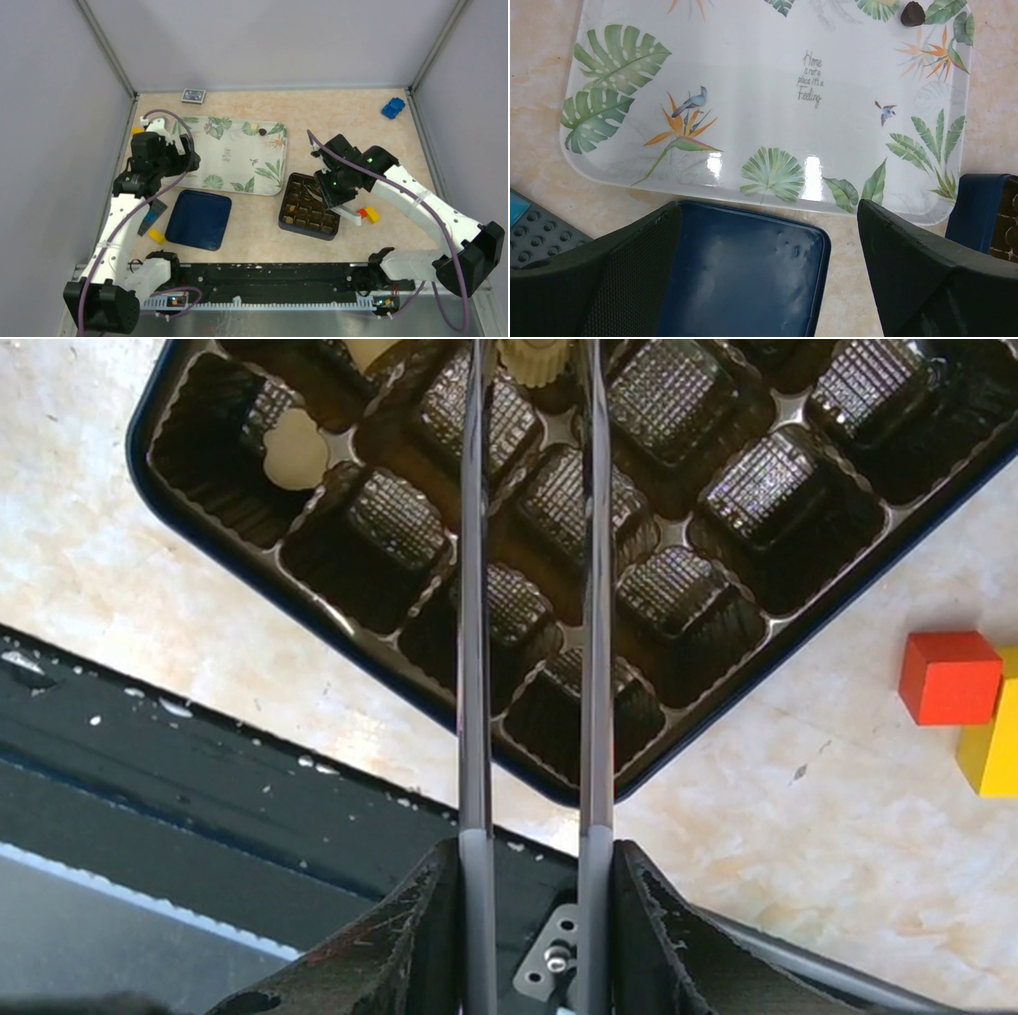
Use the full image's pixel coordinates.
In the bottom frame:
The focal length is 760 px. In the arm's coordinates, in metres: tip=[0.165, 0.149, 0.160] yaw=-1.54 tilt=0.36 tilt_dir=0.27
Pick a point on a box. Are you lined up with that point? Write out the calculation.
Box: pixel (193, 443)
Spot straight below the gripper: (582, 623)
Error right in the image ≈ -0.117 m
Error up in the image ≈ 0.059 m
Image right, in the arm's axes = (cos(yaw), sin(yaw)) = (cos(-1.54), sin(-1.54)) = (0.031, -1.000)
Image up, in the arm's axes = (-sin(yaw), cos(yaw)) = (1.000, 0.031)
Move = error right × image right + error up × image up = -0.117 × (0.031, -1.000) + 0.059 × (1.000, 0.031) = (0.055, 0.119) m
New position = tip + move = (0.165, 0.149) + (0.055, 0.119) = (0.220, 0.268) m
Length of the move = √(0.055² + 0.119²) = 0.131 m
Lined up (within 0.02 m)? 0.131 ≥ 0.02, so no
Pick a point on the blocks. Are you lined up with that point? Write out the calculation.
Blocks: pixel (994, 714)
Spot straight below the gripper: (582, 623)
Error right in the image ≈ 0.144 m
Error up in the image ≈ -0.025 m
Image right, in the arm's axes = (cos(yaw), sin(yaw)) = (cos(-1.54), sin(-1.54)) = (0.031, -1.000)
Image up, in the arm's axes = (-sin(yaw), cos(yaw)) = (1.000, 0.031)
Move = error right × image right + error up × image up = 0.144 × (0.031, -1.000) + (-0.025) × (1.000, 0.031) = (-0.021, -0.145) m
New position = tip + move = (0.165, 0.149) + (-0.021, -0.145) = (0.144, 0.004) m
Length of the move = √((-0.021)² + (-0.145)²) = 0.147 m
Lined up (within 0.02 m)? 0.147 ≥ 0.02, so no
